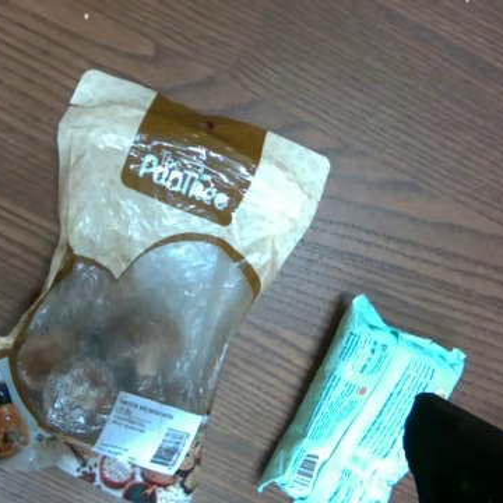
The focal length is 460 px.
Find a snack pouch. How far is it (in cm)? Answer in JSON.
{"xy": [192, 189], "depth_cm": 25.2}
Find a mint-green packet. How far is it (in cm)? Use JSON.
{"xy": [338, 463], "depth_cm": 26.3}
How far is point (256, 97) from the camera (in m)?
0.276
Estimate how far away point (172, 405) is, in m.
0.239
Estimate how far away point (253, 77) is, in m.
0.276
